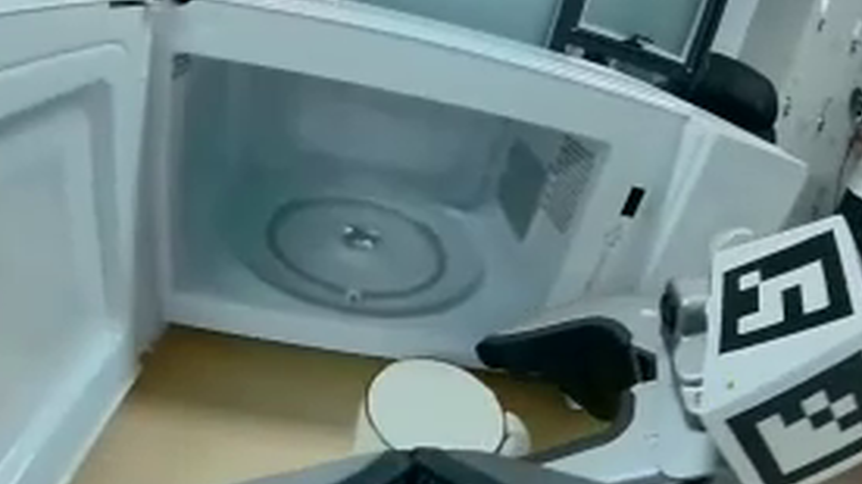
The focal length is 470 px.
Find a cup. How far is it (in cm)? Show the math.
Location: (435, 407)
Endpoints: (360, 405), (498, 405)
Apparent size = 498 - 360 = 138 px
Actual size: about 7.3 cm
Depth = focal length * actual size / apparent size = 470 * 7.3 / 138 = 24.9 cm
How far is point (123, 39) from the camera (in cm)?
20.6
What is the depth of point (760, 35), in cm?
199.9
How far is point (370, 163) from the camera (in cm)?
57.3
